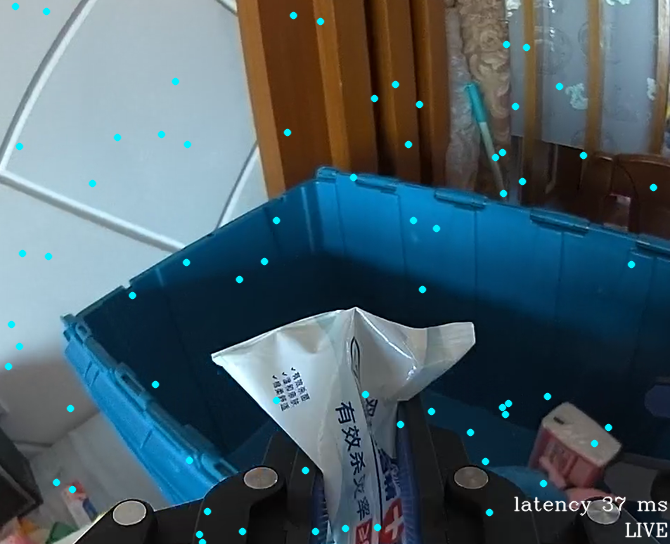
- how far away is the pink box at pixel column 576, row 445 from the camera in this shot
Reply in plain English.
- The pink box at pixel column 576, row 445 is at a depth of 14.9 in.
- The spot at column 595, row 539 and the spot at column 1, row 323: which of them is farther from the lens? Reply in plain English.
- Seen from the camera, of the spot at column 595, row 539 and the spot at column 1, row 323 the further one is the spot at column 1, row 323.
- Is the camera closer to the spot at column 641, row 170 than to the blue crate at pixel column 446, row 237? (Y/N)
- N
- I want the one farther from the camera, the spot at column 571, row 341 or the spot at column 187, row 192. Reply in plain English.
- Of the pair the spot at column 571, row 341 and the spot at column 187, row 192, the one farther out is the spot at column 187, row 192.
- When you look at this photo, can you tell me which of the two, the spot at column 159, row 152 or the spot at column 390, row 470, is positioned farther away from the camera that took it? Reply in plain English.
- In this photo, of the spot at column 159, row 152 and the spot at column 390, row 470, the more distant one is the spot at column 159, row 152.
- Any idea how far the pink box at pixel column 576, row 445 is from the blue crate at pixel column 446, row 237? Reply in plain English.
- From the pink box at pixel column 576, row 445 to the blue crate at pixel column 446, row 237 it is 11.2 in.
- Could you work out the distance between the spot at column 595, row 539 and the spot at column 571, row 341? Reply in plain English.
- distance from the spot at column 595, row 539 to the spot at column 571, row 341 is roughly 18.0 in
